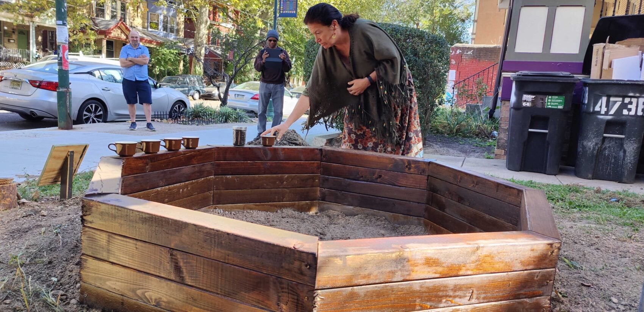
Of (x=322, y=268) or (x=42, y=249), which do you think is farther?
(x=42, y=249)

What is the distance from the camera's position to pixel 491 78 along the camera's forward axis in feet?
59.8

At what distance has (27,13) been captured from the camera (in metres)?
23.4

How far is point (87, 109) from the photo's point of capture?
9.69 meters

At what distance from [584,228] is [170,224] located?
3.23m

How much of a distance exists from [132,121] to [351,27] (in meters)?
6.85

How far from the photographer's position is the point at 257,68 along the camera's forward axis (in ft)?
25.6

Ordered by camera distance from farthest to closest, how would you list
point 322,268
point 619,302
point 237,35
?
point 237,35 → point 619,302 → point 322,268

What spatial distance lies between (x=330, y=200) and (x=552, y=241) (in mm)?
1898

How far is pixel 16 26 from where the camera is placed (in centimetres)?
2670

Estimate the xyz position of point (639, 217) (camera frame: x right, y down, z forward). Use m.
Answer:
(2.74, 0.53, 3.83)

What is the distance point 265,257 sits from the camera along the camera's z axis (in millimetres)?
1529

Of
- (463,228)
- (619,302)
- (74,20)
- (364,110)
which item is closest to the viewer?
(619,302)

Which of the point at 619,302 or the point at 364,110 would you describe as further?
the point at 364,110

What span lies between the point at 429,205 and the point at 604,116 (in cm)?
362

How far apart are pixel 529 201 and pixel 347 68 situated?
63.7 inches

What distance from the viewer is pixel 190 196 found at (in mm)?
2945

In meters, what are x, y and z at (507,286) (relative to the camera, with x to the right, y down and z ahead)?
(0.70, 0.50, 1.69)

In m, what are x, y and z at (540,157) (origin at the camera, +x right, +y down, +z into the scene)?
(2.90, 0.02, 5.88)

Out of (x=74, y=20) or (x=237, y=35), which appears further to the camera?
(x=74, y=20)

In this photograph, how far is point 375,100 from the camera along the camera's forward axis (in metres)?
3.23

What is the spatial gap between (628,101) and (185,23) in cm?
3954

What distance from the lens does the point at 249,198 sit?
3.30 m
